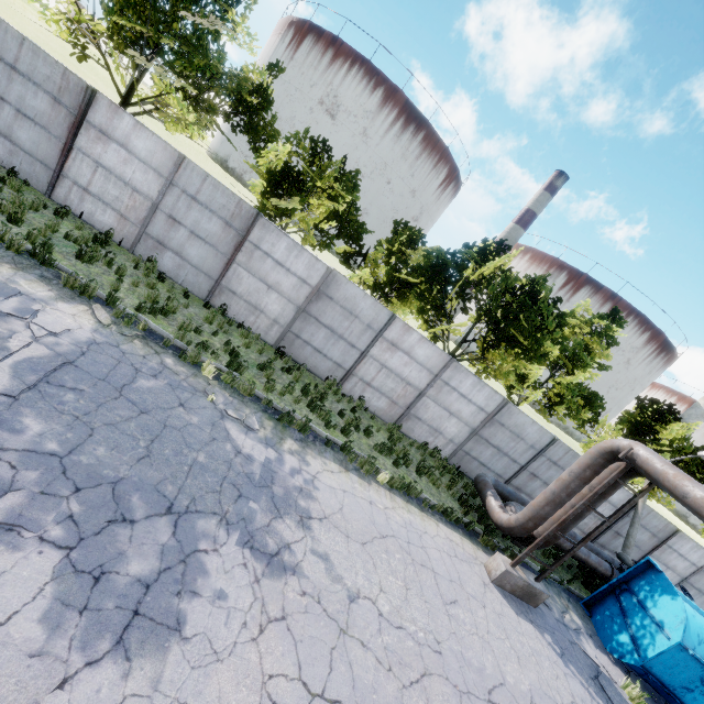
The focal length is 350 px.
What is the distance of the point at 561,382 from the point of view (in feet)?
69.7

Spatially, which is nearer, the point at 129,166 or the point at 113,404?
the point at 113,404

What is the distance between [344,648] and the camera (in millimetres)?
5461

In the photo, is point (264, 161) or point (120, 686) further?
point (264, 161)

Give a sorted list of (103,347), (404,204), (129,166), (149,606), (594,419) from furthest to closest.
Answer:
1. (404,204)
2. (594,419)
3. (129,166)
4. (103,347)
5. (149,606)

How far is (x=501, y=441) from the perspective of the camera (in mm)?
14773

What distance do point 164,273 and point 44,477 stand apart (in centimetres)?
840

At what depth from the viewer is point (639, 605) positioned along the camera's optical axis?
10711mm

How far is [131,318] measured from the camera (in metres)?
8.53

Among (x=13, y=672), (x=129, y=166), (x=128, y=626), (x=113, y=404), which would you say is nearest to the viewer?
(x=13, y=672)

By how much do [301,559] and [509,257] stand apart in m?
14.7

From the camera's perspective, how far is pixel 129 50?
36.1ft

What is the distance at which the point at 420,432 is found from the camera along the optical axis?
577 inches

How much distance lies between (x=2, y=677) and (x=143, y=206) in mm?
12056

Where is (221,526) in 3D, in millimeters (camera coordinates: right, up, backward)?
(-2154, -2881, -5816)

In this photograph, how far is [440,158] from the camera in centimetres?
7225

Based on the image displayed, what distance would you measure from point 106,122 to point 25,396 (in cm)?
975

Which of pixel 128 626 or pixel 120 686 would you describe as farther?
pixel 128 626

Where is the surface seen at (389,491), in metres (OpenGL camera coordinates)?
(1.10, -4.04, -10.21)

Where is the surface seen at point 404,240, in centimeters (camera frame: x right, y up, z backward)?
(237, 507, -1598)

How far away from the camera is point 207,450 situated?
6.97 m

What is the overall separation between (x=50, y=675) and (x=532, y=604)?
11.2 meters

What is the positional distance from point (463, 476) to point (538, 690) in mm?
7369
